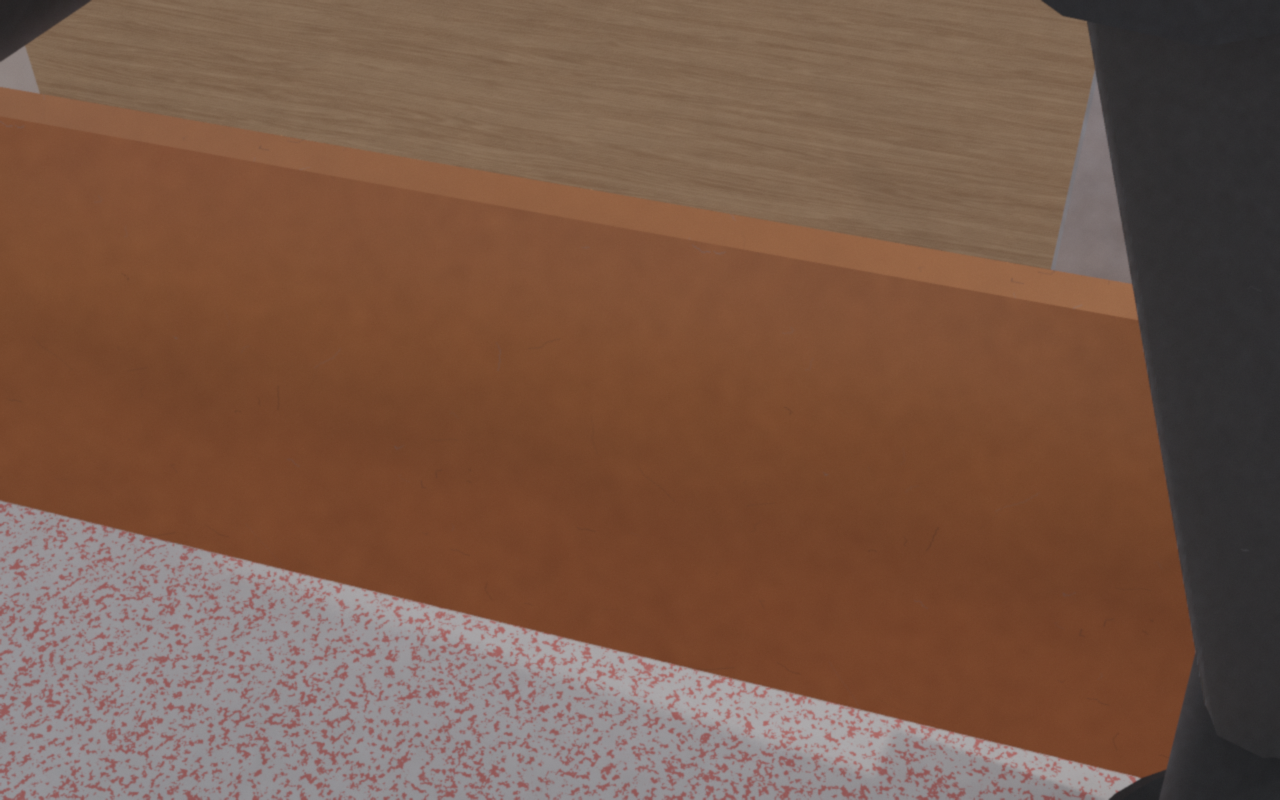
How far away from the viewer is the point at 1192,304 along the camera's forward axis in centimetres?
28.7

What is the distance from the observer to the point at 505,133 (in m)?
2.387

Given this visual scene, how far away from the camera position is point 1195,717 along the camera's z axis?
0.391m

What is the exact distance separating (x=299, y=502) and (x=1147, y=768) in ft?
1.355

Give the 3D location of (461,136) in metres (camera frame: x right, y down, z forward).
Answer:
(-0.277, -0.408, 2.382)

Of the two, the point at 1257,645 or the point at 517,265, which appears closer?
the point at 1257,645

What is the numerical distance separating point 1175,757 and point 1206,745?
0.065 ft

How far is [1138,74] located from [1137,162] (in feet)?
0.065

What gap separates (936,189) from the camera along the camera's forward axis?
226.9cm

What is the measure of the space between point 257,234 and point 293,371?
2.94 inches

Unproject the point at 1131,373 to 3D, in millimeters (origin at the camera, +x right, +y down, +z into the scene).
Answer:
(175, -9, 548)

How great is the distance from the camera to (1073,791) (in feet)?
1.717

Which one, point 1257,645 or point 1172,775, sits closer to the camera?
point 1257,645

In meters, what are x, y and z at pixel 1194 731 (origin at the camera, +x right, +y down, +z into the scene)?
(0.139, 0.083, 0.386)

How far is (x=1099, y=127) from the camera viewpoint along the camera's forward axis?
1397 mm

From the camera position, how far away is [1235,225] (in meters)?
0.269

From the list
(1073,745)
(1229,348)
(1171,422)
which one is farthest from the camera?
(1073,745)

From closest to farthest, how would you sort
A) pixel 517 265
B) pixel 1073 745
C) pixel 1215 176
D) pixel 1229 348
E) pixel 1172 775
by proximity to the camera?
1. pixel 1215 176
2. pixel 1229 348
3. pixel 1172 775
4. pixel 517 265
5. pixel 1073 745

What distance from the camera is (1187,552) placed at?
0.339 metres

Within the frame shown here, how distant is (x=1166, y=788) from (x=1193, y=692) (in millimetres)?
31

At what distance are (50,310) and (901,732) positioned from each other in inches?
16.89

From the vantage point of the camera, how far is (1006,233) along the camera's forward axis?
2.188 meters
